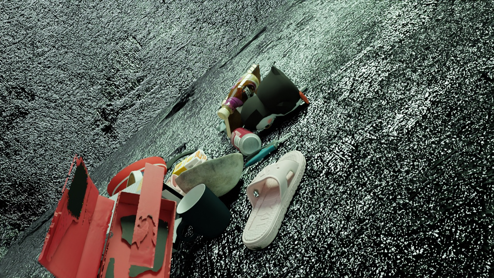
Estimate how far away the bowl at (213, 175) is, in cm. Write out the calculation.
Edges: (179, 187), (243, 157)
Actual size parallel to the image plane ~ 17.5 cm
Apparent size = sqrt((243 - 179)**2 + (187 - 157)**2) = 71 px
Focal length ~ 350 px
Distance = focal length * actual size / apparent size = 350 * 17.5 / 71 = 86.3 cm
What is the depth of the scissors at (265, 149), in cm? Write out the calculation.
Edges: (244, 164), (292, 134)
Actual size parallel to the image plane ~ 14.5 cm
Apparent size = sqrt((292 - 244)**2 + (164 - 134)**2) = 57 px
Distance = focal length * actual size / apparent size = 350 * 14.5 / 57 = 89.0 cm
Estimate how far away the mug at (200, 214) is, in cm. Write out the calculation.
Edges: (184, 195), (222, 231)
Actual size parallel to the image plane ~ 11.6 cm
Apparent size = sqrt((222 - 184)**2 + (231 - 195)**2) = 52 px
Distance = focal length * actual size / apparent size = 350 * 11.6 / 52 = 78.1 cm
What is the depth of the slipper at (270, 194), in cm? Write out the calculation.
Edges: (293, 150), (249, 249)
Actual size parallel to the image plane ~ 21.4 cm
Apparent size = sqrt((293 - 249)**2 + (249 - 150)**2) = 108 px
Distance = focal length * actual size / apparent size = 350 * 21.4 / 108 = 69.4 cm
